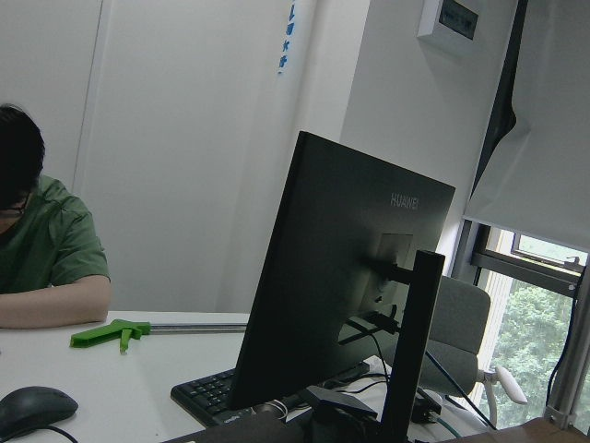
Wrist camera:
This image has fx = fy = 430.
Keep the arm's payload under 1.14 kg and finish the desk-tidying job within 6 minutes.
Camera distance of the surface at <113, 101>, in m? 2.02 metres.
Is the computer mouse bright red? No, it's black.
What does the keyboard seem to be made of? Plastic.
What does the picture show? A person in a green shirt sits at a white desk with a black mouse, a keyboard, a green-ended grabber-like tool and the back of a HUAWEI monitor, near a window.
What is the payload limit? 1.14 kg
